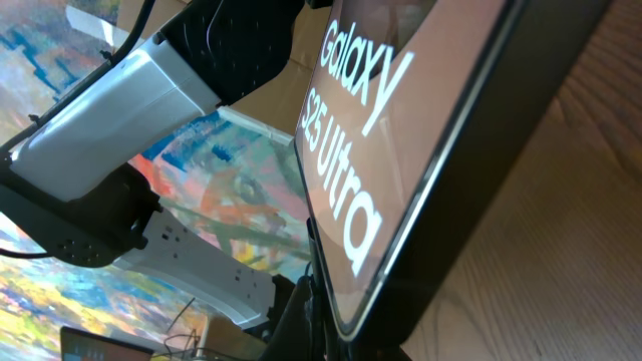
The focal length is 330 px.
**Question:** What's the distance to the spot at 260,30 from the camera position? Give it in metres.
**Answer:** 0.168

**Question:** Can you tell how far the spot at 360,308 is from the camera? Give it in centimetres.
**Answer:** 6.5

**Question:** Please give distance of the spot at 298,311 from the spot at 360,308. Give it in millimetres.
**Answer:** 15

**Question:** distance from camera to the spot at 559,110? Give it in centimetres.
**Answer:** 33.6

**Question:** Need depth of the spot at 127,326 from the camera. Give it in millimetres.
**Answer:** 1576

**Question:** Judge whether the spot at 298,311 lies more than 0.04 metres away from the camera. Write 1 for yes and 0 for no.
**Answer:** 1

